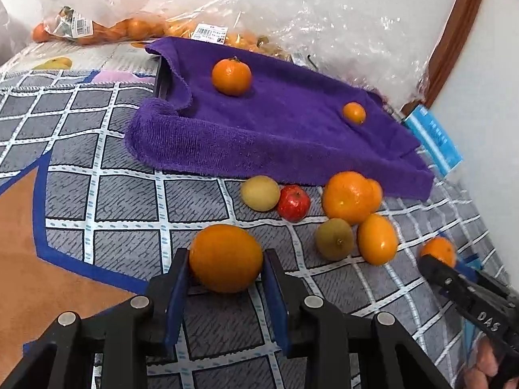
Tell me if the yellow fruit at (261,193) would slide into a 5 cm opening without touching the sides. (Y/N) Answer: Y
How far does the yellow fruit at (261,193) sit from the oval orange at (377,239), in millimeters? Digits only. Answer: 91
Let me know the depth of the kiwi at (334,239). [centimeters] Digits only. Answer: 14.1
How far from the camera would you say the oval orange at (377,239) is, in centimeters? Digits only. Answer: 14.8
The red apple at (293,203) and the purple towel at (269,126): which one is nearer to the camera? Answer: red apple
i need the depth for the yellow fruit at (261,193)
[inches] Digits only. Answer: 6.0
